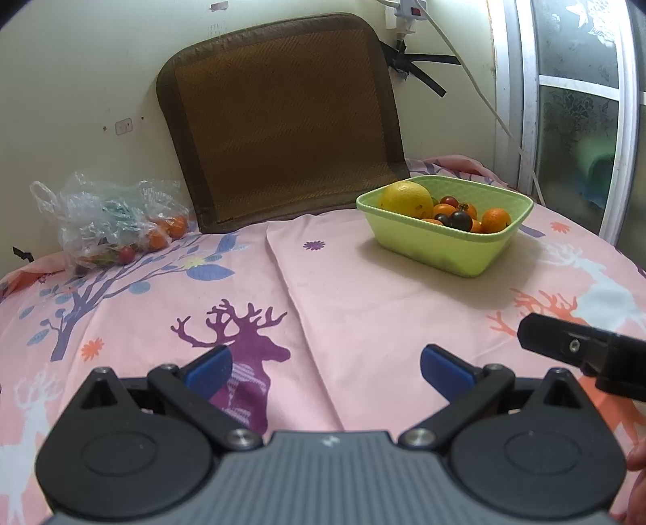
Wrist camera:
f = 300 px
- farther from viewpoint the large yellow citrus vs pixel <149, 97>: pixel <149, 97>
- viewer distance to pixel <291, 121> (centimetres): 44
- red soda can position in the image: not visible
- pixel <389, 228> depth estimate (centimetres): 30
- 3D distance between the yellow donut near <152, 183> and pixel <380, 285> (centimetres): no yellow donut visible
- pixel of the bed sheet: <343, 306>
